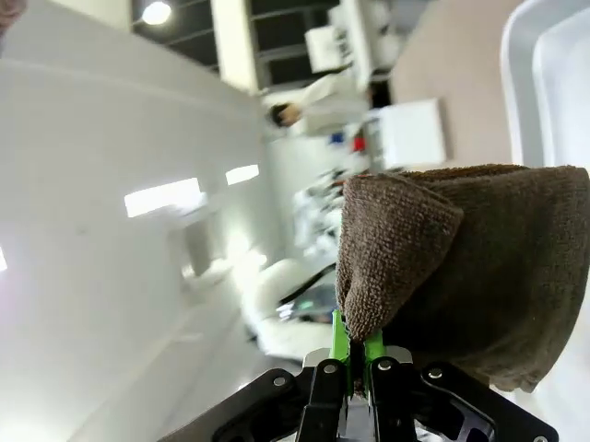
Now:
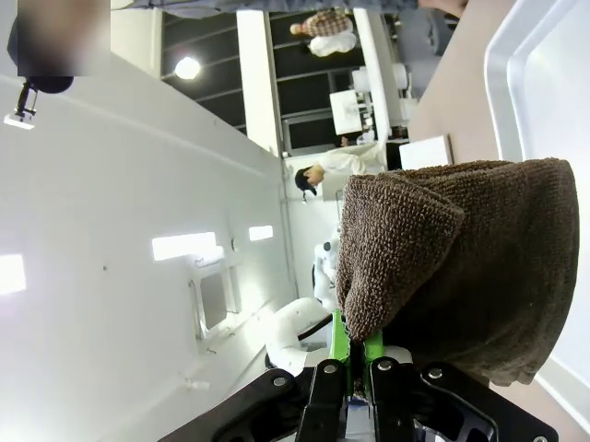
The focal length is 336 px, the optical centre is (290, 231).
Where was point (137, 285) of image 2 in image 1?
[117, 247]
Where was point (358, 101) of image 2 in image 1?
[335, 39]
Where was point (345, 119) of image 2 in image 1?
[322, 57]
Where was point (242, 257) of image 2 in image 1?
[226, 201]
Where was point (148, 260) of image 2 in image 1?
[123, 217]
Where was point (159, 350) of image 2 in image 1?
[145, 309]
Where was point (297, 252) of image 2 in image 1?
[280, 191]
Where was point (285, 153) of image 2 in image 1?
[262, 90]
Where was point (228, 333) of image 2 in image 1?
[215, 280]
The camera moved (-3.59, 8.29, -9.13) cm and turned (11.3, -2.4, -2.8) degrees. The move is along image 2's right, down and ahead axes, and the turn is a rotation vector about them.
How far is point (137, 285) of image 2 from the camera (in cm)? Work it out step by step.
Same point in image 1: (117, 247)
Lens distortion: too large to triangulate
Depth by eye ≈ 219.4 cm
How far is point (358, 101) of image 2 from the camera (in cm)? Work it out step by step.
Same point in image 1: (335, 39)
Lens distortion: too large to triangulate
Depth by eye ≈ 500.2 cm
